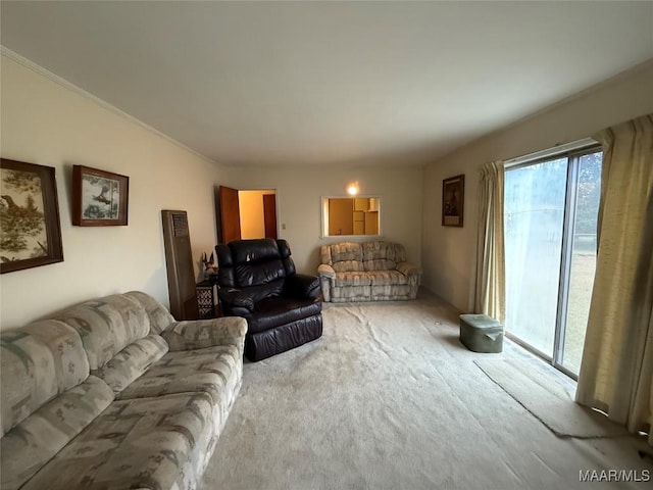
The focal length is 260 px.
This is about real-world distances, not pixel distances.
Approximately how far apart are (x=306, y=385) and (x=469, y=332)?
1.77m

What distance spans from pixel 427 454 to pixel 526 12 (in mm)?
2341

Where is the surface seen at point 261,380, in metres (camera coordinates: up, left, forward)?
(-1.19, 0.57, 2.33)

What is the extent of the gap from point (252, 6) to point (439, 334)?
334 centimetres

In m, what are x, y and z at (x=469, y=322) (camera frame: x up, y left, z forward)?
(-0.82, -1.52, 2.81)

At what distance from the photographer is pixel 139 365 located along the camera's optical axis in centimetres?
173

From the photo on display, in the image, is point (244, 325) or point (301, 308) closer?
point (244, 325)

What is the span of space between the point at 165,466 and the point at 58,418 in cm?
59

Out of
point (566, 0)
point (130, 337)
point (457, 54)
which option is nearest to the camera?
point (566, 0)

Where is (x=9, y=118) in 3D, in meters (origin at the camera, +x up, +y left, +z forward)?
(0.67, 1.69, 1.41)

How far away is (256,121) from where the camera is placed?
2.53m

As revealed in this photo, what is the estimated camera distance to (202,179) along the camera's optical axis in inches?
157

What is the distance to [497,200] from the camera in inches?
116

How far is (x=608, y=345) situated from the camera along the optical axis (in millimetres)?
1818

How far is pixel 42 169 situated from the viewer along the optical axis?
1536 mm

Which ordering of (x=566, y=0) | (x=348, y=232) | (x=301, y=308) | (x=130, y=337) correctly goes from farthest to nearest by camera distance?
1. (x=348, y=232)
2. (x=301, y=308)
3. (x=130, y=337)
4. (x=566, y=0)

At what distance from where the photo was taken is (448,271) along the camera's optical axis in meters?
4.30

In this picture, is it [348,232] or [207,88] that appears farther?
[348,232]

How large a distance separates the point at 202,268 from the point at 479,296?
12.6 feet

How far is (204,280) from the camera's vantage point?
12.8 ft

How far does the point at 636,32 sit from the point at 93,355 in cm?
335

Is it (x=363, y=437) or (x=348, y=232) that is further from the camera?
(x=348, y=232)

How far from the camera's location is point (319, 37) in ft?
4.35
